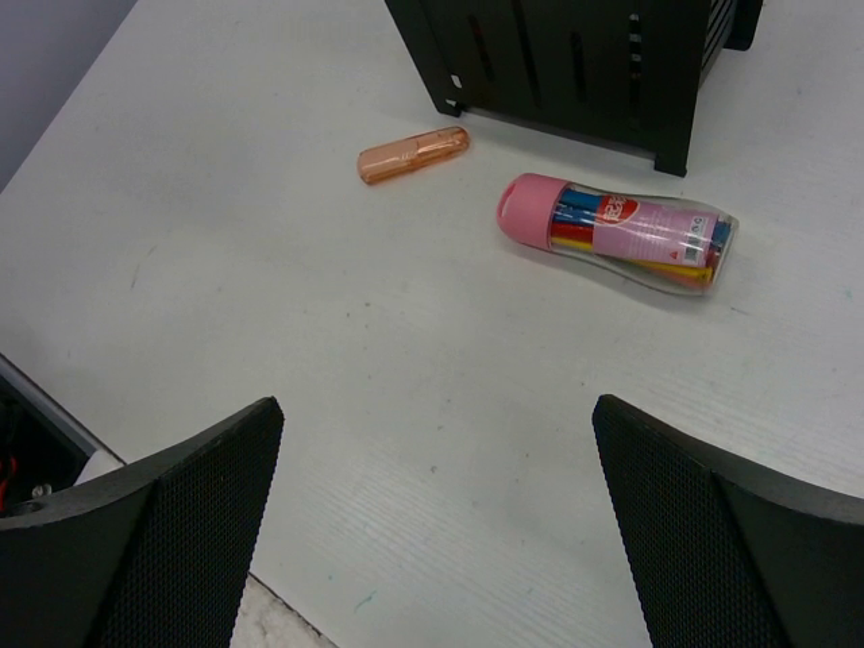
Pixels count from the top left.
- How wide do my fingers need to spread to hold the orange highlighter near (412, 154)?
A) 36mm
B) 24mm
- B
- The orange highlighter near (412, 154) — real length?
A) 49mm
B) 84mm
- B
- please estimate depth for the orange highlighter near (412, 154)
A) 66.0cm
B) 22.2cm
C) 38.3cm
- C
